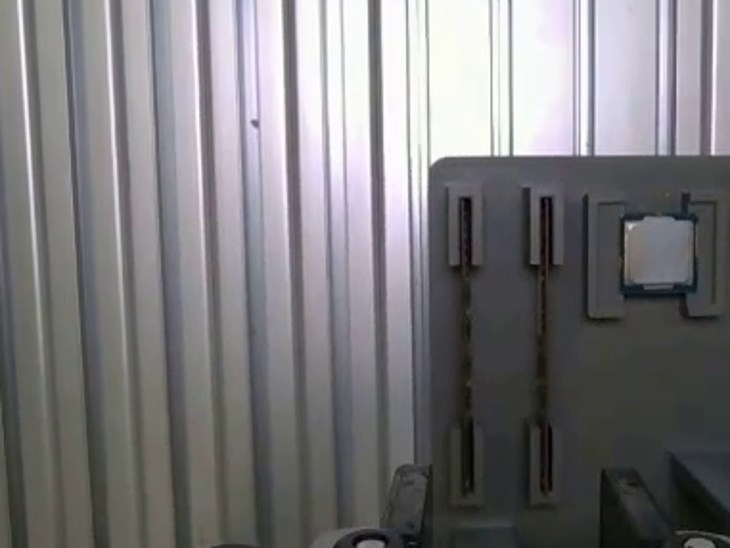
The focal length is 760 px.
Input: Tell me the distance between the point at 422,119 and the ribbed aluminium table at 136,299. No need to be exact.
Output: Approximately 159 mm.
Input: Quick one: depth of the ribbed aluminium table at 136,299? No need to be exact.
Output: Estimated at 374 mm.
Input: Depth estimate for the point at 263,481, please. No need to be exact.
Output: It's about 375 mm away.
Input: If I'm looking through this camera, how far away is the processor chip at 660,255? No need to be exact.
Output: Its depth is about 330 mm.
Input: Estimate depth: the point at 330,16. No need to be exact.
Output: Depth: 356 mm.
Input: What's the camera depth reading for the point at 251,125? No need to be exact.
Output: About 363 mm from the camera.
